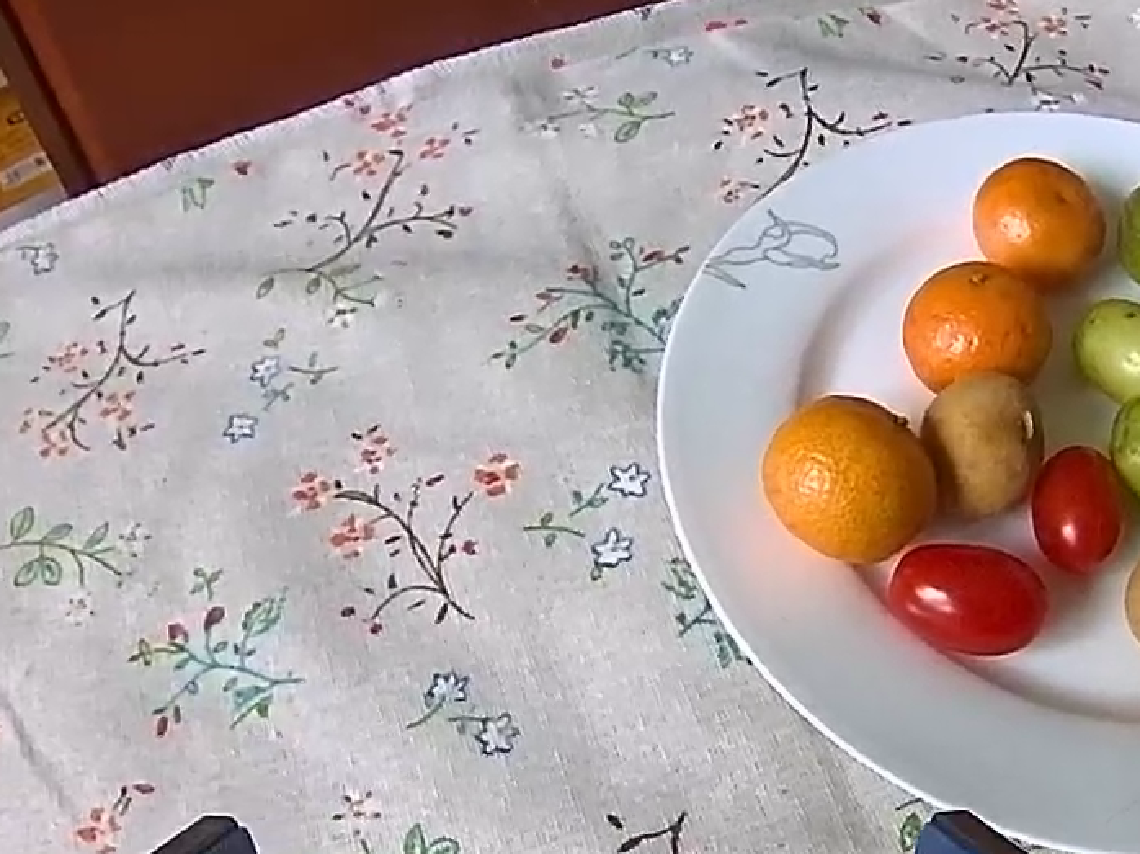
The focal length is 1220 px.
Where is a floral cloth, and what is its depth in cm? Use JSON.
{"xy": [255, 492], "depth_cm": 28.8}
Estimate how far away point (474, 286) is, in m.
0.31
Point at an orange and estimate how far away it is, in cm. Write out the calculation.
Location: (845, 469)
Edge pixels: (787, 417), (911, 541)
Size in the image = √((911 - 787)² + (541 - 417)²) = 175 px
Real size ≈ 3.4 cm
Distance from the camera = focal length × real size / size in the image = 1220 × 3.4 / 175 = 23.7 cm
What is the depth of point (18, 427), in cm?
31.1
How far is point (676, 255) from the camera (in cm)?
30.9
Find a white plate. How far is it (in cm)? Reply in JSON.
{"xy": [1072, 742], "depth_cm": 21.2}
